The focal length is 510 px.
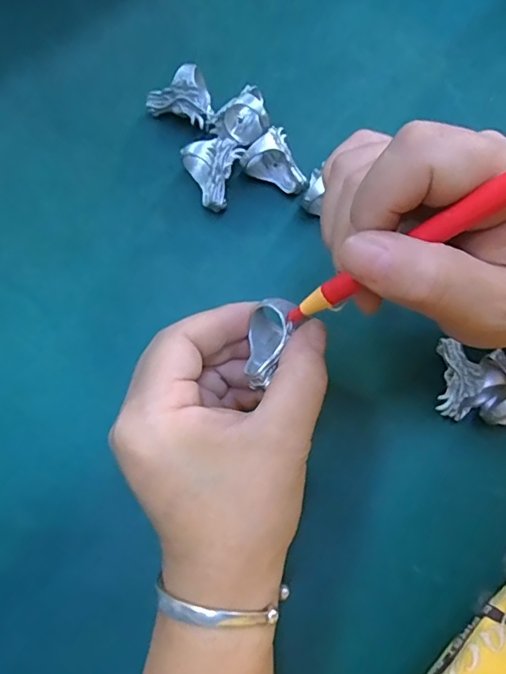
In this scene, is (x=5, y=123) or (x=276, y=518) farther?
(x=5, y=123)

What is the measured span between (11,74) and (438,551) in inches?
14.75

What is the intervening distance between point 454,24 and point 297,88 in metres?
0.117

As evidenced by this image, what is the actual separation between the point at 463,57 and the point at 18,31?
29.1cm

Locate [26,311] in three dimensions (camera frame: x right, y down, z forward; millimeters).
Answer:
(-125, -14, 279)

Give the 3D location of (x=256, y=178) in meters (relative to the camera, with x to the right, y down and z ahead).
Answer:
(0.002, -0.093, 0.295)

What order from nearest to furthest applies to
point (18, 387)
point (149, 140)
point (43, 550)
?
1. point (43, 550)
2. point (18, 387)
3. point (149, 140)

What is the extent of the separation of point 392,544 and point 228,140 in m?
0.238

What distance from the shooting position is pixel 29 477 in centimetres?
25.7

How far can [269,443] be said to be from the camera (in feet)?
0.585

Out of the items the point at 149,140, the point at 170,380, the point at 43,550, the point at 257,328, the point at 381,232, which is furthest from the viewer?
the point at 149,140

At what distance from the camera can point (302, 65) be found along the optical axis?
0.327 m

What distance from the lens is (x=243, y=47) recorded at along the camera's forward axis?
328mm

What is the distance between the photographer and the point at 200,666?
17.1 centimetres

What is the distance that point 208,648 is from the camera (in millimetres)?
173

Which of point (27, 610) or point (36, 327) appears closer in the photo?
point (27, 610)

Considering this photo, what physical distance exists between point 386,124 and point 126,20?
0.183 m

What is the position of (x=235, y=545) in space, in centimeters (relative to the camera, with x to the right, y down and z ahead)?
(-0.6, 7.1, 17.3)

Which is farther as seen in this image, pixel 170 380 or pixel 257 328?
pixel 257 328

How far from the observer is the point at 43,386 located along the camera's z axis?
0.884 ft

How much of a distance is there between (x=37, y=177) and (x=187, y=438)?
211mm

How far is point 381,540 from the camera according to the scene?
24.5 cm

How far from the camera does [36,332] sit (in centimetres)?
27.6
